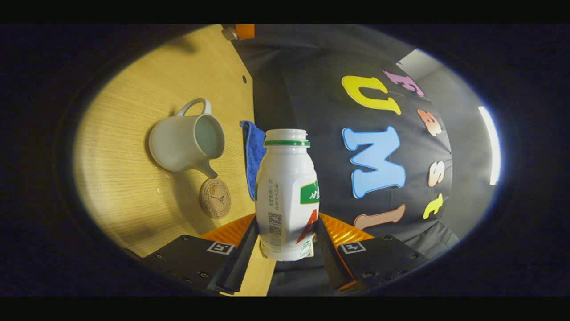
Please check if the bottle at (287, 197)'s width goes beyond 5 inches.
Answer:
No
